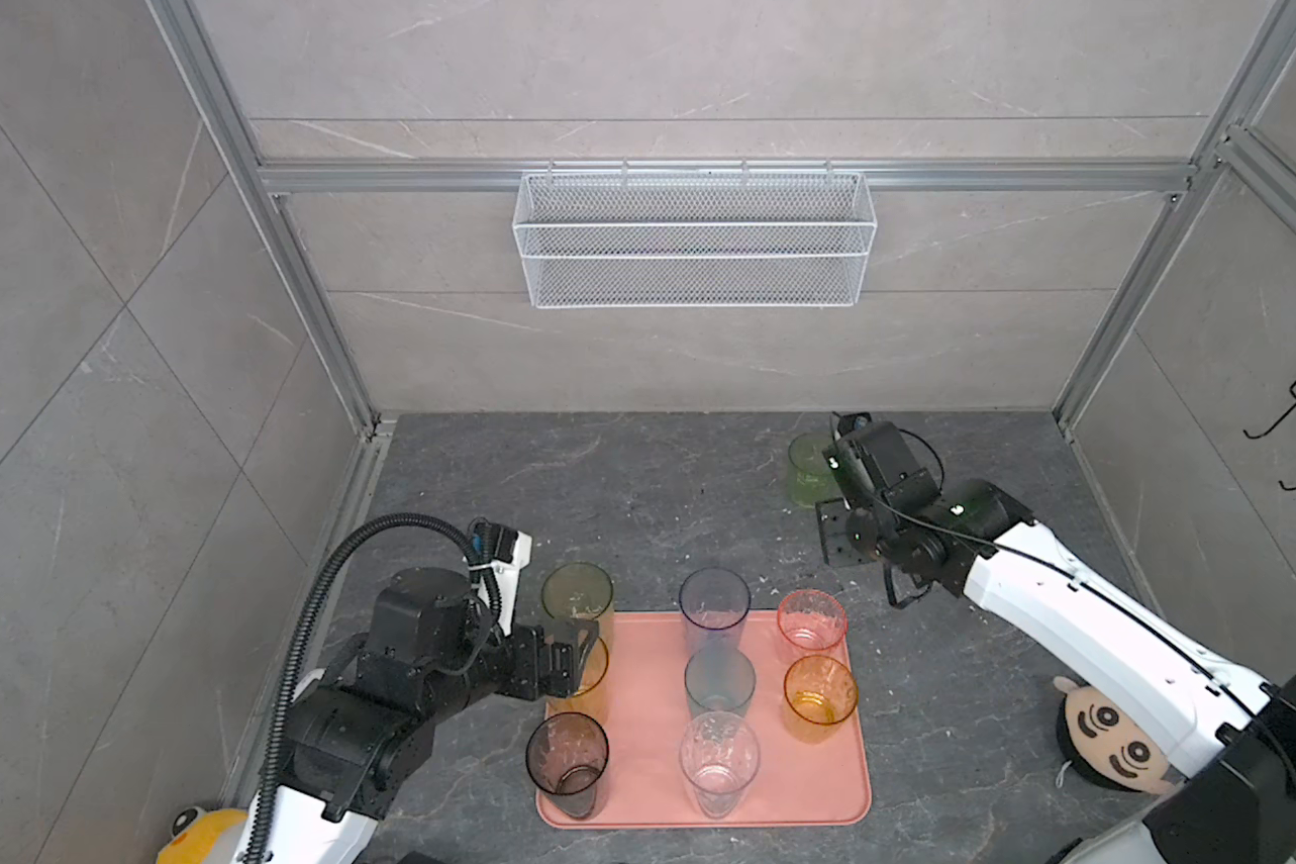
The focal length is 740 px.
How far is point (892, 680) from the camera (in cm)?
93.8
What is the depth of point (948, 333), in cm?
115.1
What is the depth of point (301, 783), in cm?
45.5
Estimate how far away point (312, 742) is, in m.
0.467
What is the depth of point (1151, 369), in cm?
107.1
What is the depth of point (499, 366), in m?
1.200
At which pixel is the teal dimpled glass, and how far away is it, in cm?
(719, 679), 88.4 cm
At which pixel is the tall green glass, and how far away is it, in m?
(585, 589), 0.883 m
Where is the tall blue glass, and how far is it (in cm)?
(715, 600), 88.0 cm
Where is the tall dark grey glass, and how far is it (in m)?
(567, 764), 0.833 m
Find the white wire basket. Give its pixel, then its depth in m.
(656, 254), 0.957 m
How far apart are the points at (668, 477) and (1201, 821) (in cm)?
81.0
